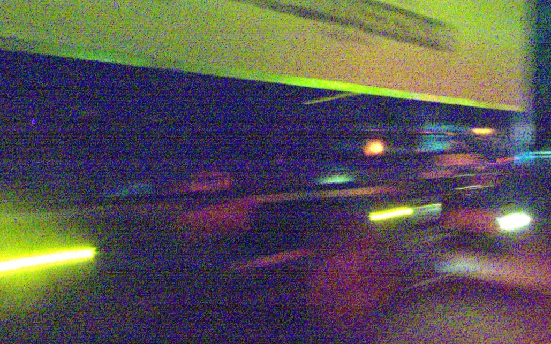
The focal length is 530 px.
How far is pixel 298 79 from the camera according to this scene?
3107 millimetres

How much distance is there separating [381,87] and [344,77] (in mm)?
390

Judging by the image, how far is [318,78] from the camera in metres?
3.15

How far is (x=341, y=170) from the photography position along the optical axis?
148 inches

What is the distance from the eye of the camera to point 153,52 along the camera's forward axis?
2.32 m

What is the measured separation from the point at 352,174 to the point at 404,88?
71 cm

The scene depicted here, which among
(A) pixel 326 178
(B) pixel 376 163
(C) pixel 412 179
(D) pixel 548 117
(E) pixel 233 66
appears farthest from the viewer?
(D) pixel 548 117

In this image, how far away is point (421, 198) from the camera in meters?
5.32

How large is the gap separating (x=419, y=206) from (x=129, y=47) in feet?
12.3

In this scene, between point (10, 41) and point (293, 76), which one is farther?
point (293, 76)

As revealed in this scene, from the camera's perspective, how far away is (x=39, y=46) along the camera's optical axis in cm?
198

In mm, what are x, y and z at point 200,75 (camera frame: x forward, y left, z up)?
(2663, 386, 476)

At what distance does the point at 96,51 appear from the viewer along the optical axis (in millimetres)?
2133

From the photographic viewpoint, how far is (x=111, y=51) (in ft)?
7.12

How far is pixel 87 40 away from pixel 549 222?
32.8ft

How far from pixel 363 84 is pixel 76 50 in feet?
6.55

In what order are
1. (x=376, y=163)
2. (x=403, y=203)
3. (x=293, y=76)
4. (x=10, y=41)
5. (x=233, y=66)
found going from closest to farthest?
(x=10, y=41)
(x=233, y=66)
(x=293, y=76)
(x=376, y=163)
(x=403, y=203)

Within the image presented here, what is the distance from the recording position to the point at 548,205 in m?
12.9

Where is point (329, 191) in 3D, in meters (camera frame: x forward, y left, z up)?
(4.43, -0.43, -0.15)

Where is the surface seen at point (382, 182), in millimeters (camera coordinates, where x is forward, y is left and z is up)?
(4782, -915, -84)

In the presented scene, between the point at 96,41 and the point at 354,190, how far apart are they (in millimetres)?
2963

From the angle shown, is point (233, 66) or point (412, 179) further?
point (412, 179)
